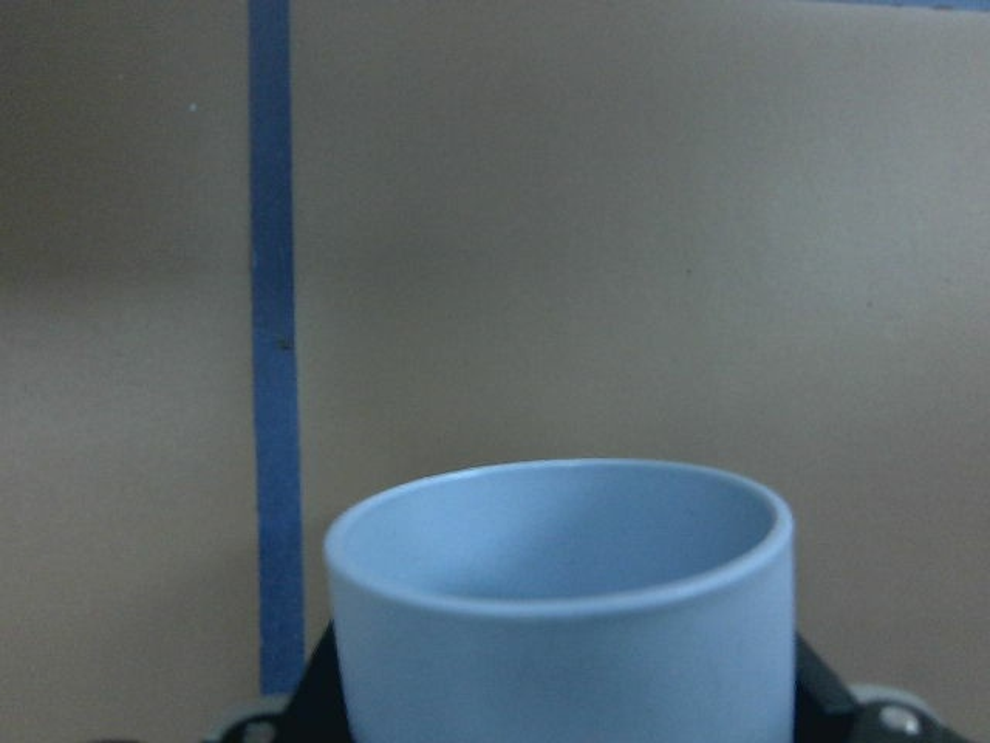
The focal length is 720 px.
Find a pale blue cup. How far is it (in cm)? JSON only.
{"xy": [573, 588], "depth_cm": 15.4}
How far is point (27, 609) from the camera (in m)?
0.16
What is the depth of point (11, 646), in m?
0.16
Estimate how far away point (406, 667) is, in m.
0.10
